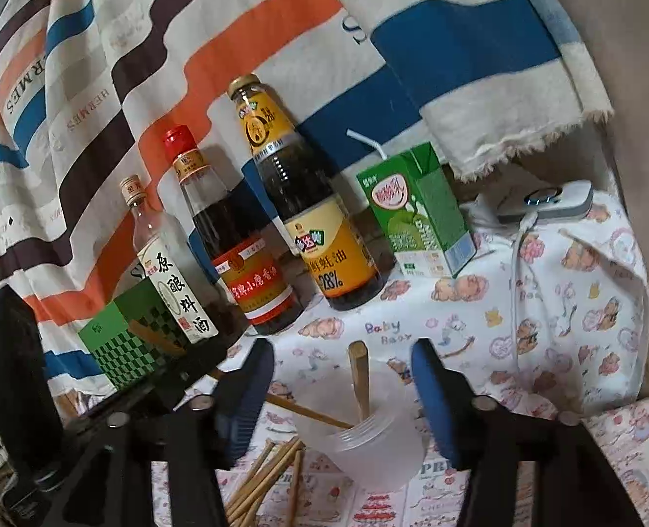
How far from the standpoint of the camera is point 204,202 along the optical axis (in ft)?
0.98

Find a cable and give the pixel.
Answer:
(516,271)

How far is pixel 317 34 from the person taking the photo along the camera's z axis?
23.3 centimetres

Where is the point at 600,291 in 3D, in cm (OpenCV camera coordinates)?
(26.1, 2.6, 19.4)

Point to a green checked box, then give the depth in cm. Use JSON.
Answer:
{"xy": [118, 343], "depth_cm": 32.7}

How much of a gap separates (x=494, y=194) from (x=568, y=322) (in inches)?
6.15

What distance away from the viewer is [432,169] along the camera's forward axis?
0.715ft

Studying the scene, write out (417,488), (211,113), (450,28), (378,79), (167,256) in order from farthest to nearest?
1. (167,256)
2. (211,113)
3. (378,79)
4. (417,488)
5. (450,28)

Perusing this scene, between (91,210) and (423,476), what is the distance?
0.55 m

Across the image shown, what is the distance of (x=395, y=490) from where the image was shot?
210 mm

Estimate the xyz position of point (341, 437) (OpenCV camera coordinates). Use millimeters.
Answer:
(11, 126, 191)

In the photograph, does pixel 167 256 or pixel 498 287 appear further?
pixel 167 256

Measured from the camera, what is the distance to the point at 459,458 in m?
0.06

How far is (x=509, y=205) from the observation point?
250 millimetres

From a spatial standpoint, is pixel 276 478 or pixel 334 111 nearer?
pixel 334 111

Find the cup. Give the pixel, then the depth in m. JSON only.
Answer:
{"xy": [378, 450], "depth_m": 0.196}

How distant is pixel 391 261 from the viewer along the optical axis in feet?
1.09

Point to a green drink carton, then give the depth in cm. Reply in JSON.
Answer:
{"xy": [417, 216], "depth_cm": 22.7}

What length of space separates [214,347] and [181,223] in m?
0.22

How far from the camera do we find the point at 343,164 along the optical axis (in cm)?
28.9

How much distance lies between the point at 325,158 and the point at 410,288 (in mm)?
151
